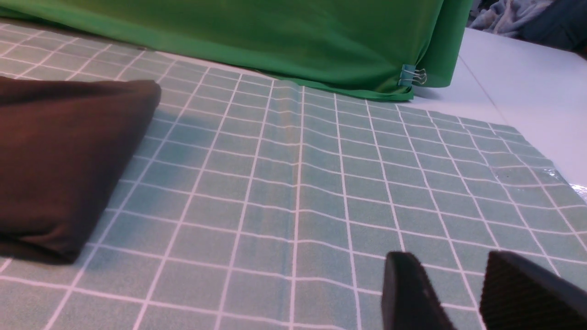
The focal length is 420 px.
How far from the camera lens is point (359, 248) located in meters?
0.270

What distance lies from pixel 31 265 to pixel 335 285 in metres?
0.158

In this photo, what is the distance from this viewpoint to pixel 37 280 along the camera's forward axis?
204 millimetres

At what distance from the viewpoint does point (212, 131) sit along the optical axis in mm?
341

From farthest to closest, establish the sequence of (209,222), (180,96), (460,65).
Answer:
(460,65) > (180,96) > (209,222)

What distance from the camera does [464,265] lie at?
286mm

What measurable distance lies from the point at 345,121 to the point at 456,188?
0.124 metres

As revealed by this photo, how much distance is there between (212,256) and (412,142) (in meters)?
0.248

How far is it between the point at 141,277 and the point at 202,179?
90 mm

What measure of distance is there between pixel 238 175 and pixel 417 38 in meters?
0.264

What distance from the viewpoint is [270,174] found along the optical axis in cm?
31.3

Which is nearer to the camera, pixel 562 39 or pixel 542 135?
pixel 542 135

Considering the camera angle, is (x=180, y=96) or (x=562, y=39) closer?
(x=180, y=96)

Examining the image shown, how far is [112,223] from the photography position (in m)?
0.241

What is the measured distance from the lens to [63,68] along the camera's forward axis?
369 millimetres

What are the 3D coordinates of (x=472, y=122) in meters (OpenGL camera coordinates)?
(0.196, 0.058, -0.480)

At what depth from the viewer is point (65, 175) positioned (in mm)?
236

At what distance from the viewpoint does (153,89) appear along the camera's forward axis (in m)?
0.339

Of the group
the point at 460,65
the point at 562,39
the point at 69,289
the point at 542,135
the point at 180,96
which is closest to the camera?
the point at 69,289

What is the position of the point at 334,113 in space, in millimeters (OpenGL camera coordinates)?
(33, 60, -424)

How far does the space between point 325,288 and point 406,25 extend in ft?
1.036

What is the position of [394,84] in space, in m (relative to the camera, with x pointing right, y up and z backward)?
(0.105, 0.101, -0.475)

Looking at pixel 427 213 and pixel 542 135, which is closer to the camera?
pixel 427 213
